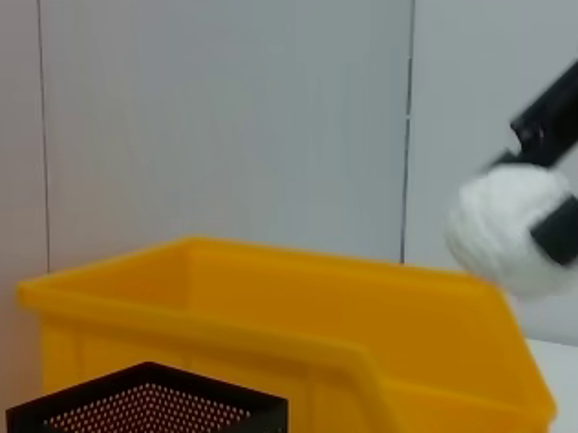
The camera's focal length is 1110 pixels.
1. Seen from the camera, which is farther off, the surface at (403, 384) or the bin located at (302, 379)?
the surface at (403, 384)
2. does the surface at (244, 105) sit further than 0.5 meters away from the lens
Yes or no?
yes
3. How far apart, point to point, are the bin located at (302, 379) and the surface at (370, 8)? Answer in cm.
44.9 centimeters
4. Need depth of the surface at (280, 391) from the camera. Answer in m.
0.454 meters
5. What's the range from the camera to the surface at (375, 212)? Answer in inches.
34.5 inches
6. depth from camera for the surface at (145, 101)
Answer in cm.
62.4 centimeters
